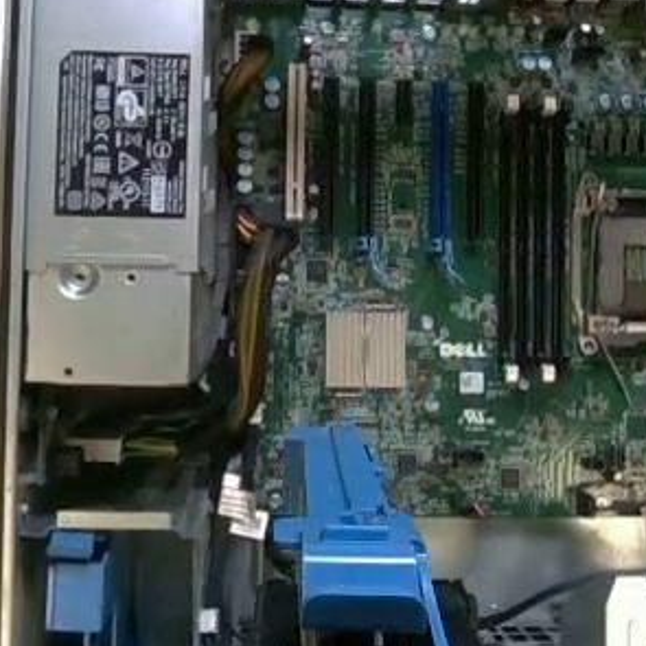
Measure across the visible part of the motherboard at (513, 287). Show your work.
Actual size ≈ 28.7 cm
Endpoints: (510, 14), (516, 515)
Apparent size = sqrt((516 - 510)^2 + (515 - 14)^2) = 501 px
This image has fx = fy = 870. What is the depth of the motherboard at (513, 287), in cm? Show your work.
Distance = focal length * actual size / apparent size = 870 * 28.7 / 501 = 49.8 cm
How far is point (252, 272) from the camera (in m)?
0.40
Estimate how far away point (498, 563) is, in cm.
49.1
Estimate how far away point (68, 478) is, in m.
0.37
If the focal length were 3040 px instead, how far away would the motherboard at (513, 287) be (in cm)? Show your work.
Distance = focal length * actual size / apparent size = 3040 * 28.7 / 501 = 174.1 cm
